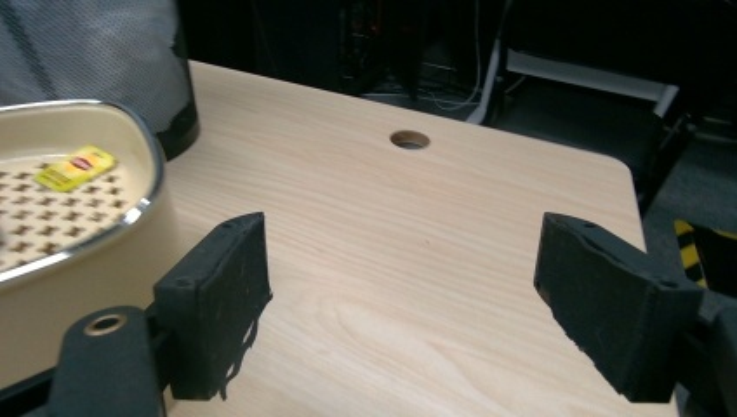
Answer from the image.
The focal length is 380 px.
Next, the distance between the point at (454, 30) and the point at (574, 117). [cm] Use a full sentence.
=> The 3D distance between the point at (454, 30) and the point at (574, 117) comes to 133.3 cm.
Next, the distance between the point at (626, 49) and the point at (367, 360). [cm] Use a full sentence.
=> The 3D distance between the point at (626, 49) and the point at (367, 360) comes to 89.9 cm.
Next, the distance between the point at (159, 339) and the point at (346, 37). [cm] Use a full sentence.
=> The 3D distance between the point at (159, 339) and the point at (346, 37) comes to 210.7 cm.
Camera distance of the point at (574, 117)? [cm] Use a full sentence.
=> Along the camera's viewing axis, the point at (574, 117) is 104.5 cm out.
